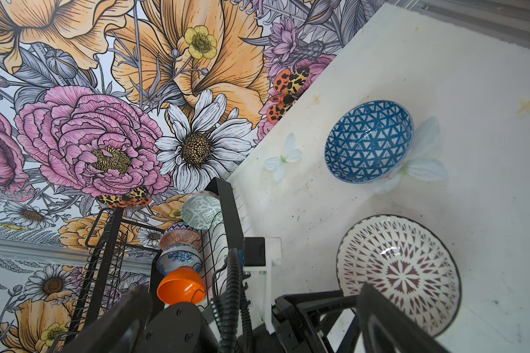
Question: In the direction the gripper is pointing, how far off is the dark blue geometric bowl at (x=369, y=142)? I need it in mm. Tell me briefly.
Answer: Approx. 262 mm.

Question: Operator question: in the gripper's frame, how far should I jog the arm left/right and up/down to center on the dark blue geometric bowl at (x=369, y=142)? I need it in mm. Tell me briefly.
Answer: Go 183 mm to the right and 23 mm down.

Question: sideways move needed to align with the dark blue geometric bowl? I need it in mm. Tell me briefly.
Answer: 183 mm to the right, more or less.

